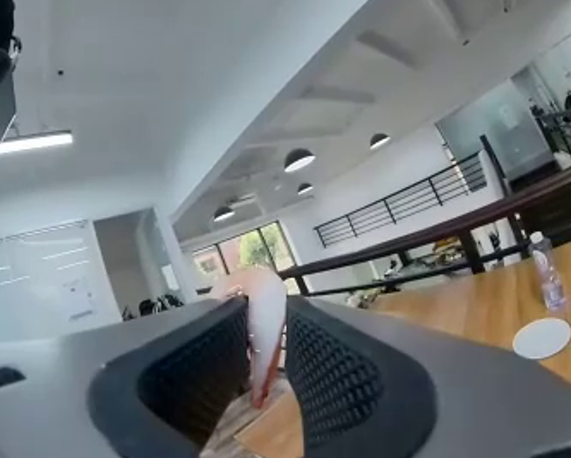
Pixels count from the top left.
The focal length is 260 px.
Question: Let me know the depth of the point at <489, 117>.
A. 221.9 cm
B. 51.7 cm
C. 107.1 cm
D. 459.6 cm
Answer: D

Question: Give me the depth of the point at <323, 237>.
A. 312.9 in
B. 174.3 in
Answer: A

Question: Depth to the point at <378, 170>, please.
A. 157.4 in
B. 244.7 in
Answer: B

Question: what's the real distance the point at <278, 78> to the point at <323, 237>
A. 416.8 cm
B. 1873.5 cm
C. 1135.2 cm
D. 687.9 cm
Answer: D

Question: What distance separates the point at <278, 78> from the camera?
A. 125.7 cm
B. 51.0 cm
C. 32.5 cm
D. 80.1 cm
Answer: A

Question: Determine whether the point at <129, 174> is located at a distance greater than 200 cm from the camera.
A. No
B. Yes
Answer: B

